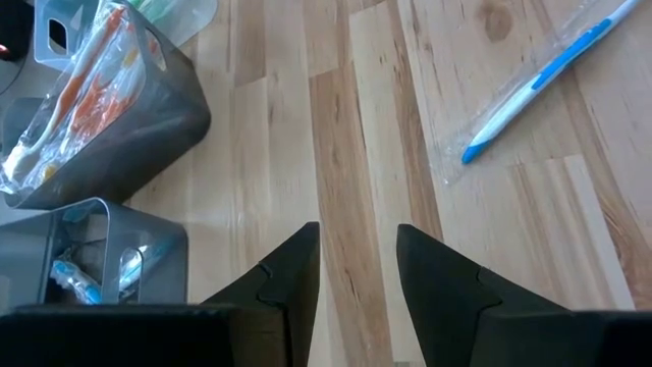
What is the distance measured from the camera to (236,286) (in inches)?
2.59

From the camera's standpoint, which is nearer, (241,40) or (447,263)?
(447,263)

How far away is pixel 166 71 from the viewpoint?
11.79 inches

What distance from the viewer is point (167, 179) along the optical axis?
1.126 ft

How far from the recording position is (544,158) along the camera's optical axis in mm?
206

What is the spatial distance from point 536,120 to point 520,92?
0.85 inches

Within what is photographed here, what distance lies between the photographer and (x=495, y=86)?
0.23 metres

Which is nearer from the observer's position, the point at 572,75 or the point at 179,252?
the point at 572,75

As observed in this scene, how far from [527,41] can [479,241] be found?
0.472 feet

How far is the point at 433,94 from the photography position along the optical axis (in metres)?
0.25

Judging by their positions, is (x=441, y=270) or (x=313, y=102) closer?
(x=441, y=270)

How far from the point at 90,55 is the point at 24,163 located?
0.368 ft

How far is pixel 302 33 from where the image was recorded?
31.6 cm

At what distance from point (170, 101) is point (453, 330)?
11.84 inches

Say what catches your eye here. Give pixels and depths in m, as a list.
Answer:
- loose toothbrush (546, 77): 0.211 m

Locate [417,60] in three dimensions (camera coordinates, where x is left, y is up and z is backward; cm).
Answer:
(-7.0, 9.9, -25.9)

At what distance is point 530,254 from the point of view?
197mm

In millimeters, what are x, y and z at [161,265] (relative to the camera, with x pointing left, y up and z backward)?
(141, -66, -277)
